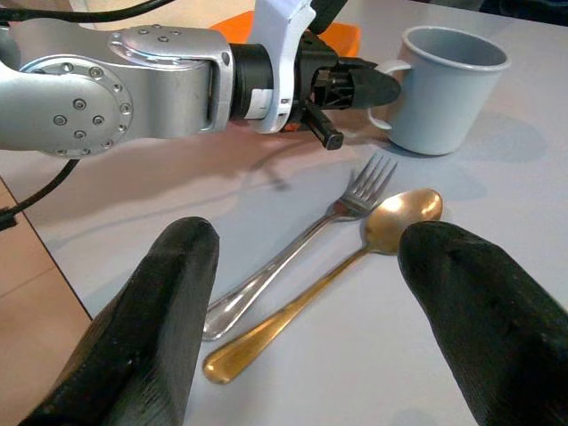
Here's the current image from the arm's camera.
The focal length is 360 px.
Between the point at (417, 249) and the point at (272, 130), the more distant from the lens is the point at (272, 130).
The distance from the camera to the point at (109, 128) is one hundred seventy-eight millimetres.
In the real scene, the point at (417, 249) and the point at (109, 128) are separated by one hundred fifty-seven millimetres, point to point.
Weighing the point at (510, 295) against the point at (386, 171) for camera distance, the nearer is the point at (510, 295).
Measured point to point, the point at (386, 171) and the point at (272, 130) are one hundred nine millimetres apart.
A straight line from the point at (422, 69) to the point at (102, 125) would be two hundred ten millimetres long.
